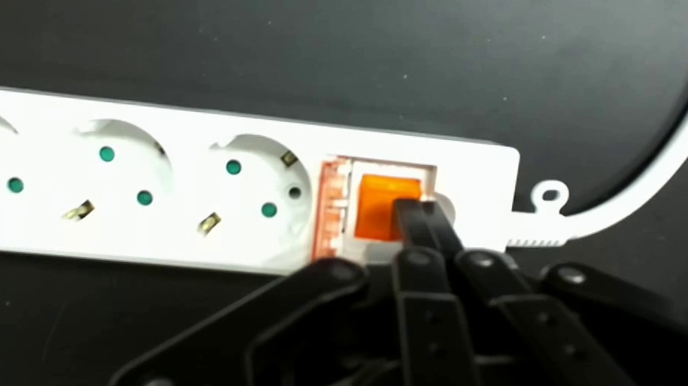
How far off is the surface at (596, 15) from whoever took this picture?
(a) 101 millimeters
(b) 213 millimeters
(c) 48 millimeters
(b) 213 millimeters
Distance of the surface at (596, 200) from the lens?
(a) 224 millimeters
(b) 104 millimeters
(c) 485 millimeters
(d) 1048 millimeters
(a) 224 millimeters
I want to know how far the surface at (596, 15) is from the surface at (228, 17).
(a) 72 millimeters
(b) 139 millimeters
(b) 139 millimeters
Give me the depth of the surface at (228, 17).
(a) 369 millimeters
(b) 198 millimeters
(b) 198 millimeters
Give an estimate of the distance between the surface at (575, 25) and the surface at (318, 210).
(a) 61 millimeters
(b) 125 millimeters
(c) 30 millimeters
(b) 125 millimeters
